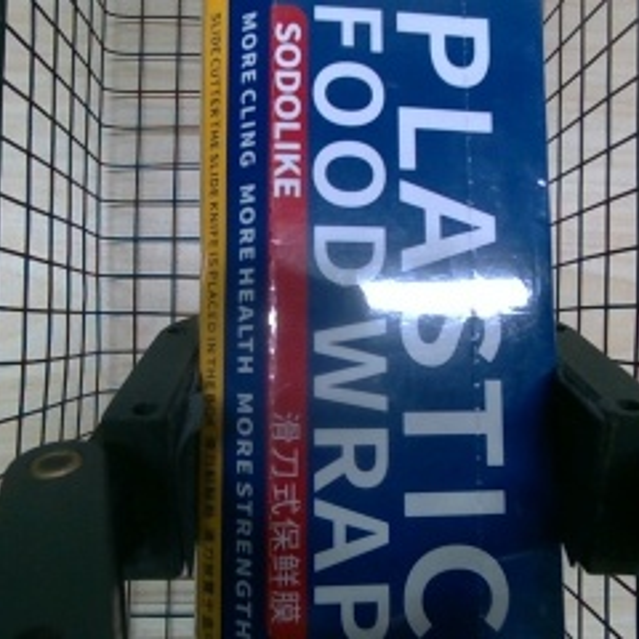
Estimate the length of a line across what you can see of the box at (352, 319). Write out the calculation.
Actual size: about 4.3 cm
Edges: (203, 319), (552, 319)
Size in the image = 552 - 203 = 349 px
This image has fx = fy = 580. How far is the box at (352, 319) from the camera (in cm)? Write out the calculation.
Depth = focal length * actual size / size in the image = 580 * 4.3 / 349 = 7.1 cm
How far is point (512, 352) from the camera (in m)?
0.070
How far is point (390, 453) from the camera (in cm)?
6.7
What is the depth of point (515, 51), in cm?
7.3
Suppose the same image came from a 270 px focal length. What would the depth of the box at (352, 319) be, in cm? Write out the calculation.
Depth = focal length * actual size / size in the image = 270 * 4.3 / 349 = 3.3 cm
